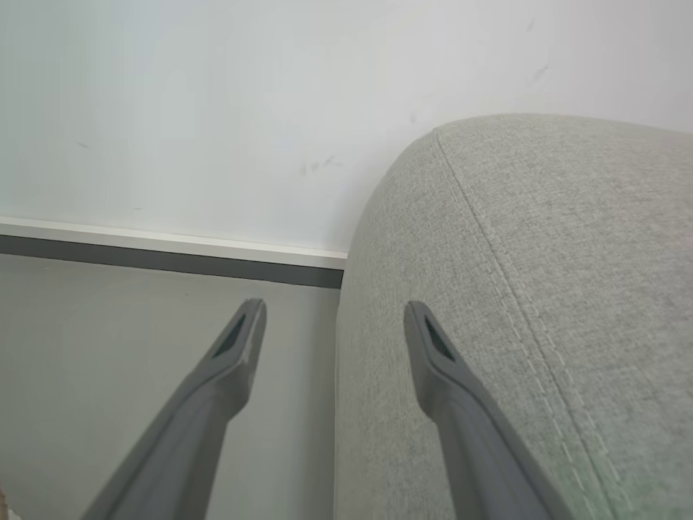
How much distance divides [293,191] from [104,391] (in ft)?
1.086

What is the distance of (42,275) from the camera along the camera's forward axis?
1.620ft

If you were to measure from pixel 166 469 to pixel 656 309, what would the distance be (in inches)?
5.70

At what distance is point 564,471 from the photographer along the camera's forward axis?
0.293 feet

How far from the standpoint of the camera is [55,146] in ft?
1.397

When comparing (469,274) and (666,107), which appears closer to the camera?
(469,274)

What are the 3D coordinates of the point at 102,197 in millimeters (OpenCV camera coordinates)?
(-330, -85, 473)

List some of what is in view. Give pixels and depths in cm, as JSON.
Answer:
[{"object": "dark baseboard", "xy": [94, 253], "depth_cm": 52.7}]

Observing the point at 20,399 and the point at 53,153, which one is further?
the point at 53,153

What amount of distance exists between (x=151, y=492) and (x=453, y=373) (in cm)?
6.3

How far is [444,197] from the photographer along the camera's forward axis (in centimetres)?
20.1

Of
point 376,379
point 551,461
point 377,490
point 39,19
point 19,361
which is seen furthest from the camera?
point 19,361

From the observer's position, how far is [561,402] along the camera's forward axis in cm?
10.1

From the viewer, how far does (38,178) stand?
452 mm

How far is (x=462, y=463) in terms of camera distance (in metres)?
0.065

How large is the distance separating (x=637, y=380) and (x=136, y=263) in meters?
0.600

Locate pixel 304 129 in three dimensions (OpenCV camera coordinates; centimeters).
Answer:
(-4.9, -15.0, 41.8)

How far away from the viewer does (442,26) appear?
0.355 meters
